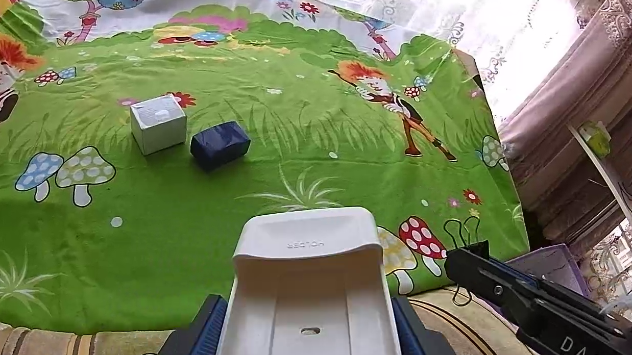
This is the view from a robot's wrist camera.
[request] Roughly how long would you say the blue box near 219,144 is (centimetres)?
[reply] Around 5.2 cm long.
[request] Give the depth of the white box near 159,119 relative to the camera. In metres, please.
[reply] The depth is 0.247 m.
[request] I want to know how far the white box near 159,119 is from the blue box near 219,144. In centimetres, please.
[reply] Around 6.0 cm.
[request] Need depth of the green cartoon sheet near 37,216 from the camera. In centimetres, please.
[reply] About 18.6 cm.
